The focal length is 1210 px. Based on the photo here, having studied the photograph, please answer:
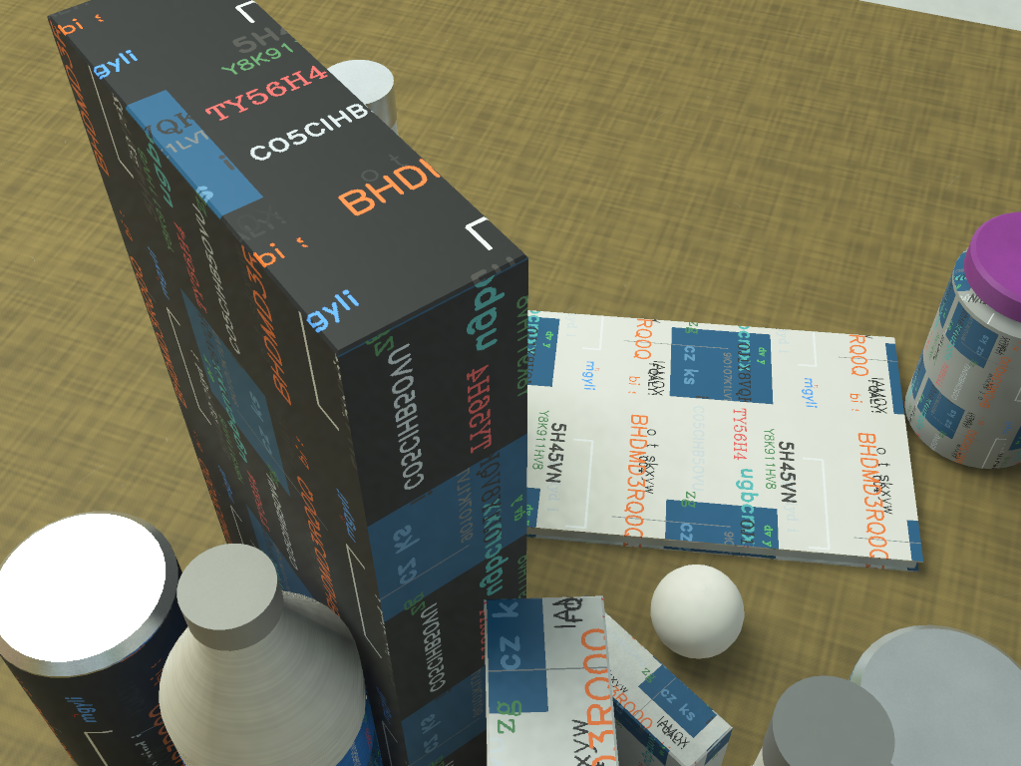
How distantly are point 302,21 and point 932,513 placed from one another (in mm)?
581

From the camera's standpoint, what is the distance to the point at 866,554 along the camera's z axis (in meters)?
0.59

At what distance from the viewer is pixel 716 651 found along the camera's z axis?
1.794 ft

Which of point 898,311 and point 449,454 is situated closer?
point 449,454

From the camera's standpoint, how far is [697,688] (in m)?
0.56

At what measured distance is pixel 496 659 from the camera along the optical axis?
36.4 cm

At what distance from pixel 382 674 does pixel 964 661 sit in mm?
266

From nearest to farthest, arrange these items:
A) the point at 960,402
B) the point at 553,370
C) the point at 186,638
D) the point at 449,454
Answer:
1. the point at 449,454
2. the point at 186,638
3. the point at 960,402
4. the point at 553,370

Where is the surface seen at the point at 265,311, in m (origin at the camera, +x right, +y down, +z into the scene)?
(-0.064, -0.019, 0.318)

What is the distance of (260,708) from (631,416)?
31.6cm

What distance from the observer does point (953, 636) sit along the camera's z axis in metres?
0.54

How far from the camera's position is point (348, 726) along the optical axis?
40.6 cm

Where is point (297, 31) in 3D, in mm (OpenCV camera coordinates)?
(-159, -262, 901)

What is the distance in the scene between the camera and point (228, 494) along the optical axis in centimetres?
52.0

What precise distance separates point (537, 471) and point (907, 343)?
0.23 metres

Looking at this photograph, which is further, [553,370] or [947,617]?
[553,370]

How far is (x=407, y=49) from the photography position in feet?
2.90
